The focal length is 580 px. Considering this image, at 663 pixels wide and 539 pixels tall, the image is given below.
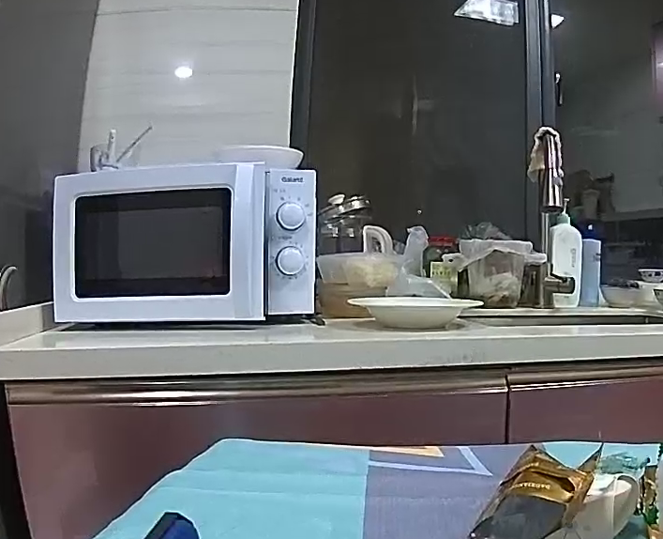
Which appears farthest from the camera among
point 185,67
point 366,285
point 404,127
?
point 404,127

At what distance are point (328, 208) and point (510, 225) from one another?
1.904ft

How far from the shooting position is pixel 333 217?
126.2 centimetres

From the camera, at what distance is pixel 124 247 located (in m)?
0.882

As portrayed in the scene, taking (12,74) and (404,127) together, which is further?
(404,127)

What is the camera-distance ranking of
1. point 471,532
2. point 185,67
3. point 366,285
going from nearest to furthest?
point 471,532 < point 366,285 < point 185,67

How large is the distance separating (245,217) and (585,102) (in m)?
1.292

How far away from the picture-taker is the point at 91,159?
1217mm

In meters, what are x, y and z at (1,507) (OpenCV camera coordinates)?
(-0.492, 0.312, 0.686)

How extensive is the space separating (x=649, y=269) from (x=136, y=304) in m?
1.429

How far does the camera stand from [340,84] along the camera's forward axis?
1.462 m

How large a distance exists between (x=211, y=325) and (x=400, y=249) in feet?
2.089

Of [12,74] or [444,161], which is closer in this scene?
[12,74]

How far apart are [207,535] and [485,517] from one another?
0.182m

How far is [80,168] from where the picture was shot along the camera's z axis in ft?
4.021

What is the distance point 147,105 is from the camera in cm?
126.0

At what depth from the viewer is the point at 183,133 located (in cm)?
128.2

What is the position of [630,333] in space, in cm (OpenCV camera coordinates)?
(47.6, 9.4, 83.6)

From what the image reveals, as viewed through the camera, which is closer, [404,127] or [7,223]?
[7,223]

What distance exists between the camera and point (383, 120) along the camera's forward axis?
1.492 meters

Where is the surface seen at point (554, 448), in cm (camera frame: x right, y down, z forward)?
(20.8, 16.6, 49.7)

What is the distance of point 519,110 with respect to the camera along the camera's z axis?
1578 millimetres

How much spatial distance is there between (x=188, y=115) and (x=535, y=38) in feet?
3.380
